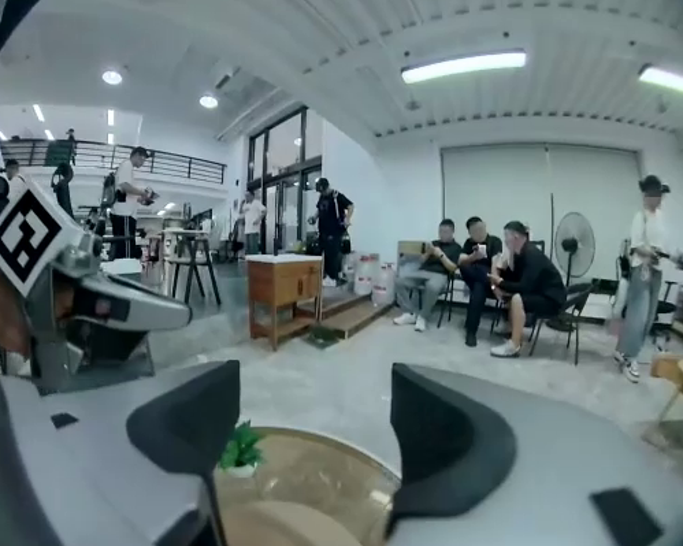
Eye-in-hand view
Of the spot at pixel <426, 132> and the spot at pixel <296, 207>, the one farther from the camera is the spot at pixel <296, 207>.
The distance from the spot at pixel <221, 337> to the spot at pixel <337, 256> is 1.9m.
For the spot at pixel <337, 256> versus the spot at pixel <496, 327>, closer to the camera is the spot at pixel <496, 327>.
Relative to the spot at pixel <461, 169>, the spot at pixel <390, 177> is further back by 0.6m.
